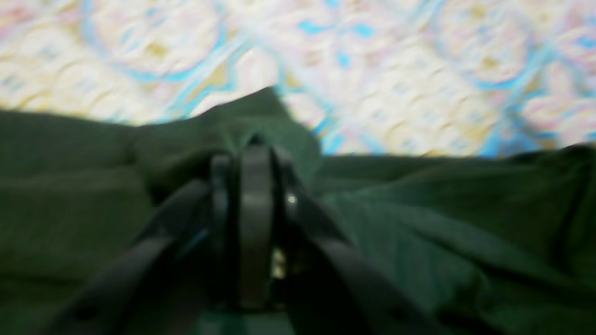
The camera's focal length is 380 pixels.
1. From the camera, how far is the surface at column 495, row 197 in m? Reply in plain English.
Approximately 0.242 meters.
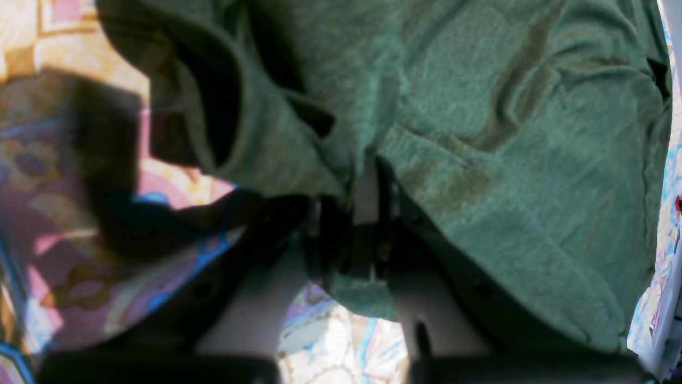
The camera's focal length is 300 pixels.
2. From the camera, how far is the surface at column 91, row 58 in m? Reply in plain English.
Approximately 0.079 meters.
